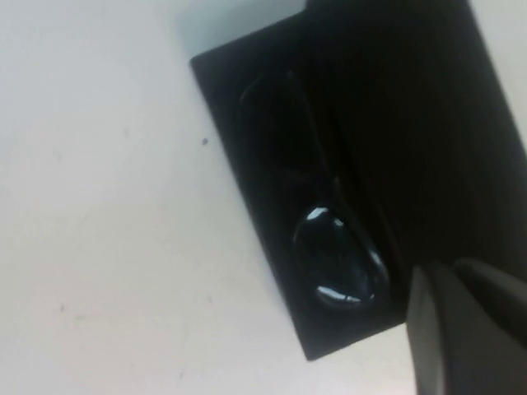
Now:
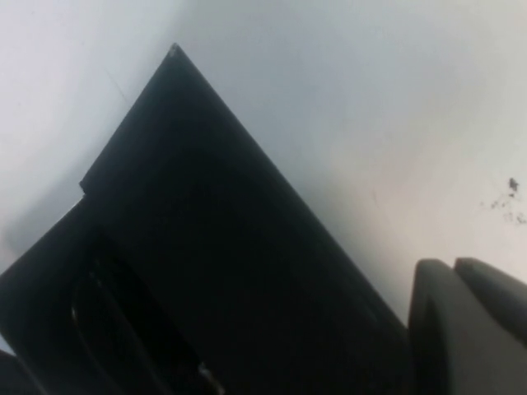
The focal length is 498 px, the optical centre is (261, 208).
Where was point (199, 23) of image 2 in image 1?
out of view
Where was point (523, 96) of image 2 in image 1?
out of view
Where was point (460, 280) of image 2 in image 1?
on the gripper
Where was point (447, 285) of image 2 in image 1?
on the gripper
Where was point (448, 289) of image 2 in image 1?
on the gripper
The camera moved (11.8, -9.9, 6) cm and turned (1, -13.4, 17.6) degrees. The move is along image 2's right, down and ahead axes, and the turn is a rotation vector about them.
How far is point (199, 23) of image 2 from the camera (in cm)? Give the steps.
Same point in image 1: out of view, so can't triangulate
Depth by eye ≈ 20.9 cm
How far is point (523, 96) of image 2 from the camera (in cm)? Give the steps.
Same point in image 1: out of view, so can't triangulate
Depth by eye ≈ 17.7 cm
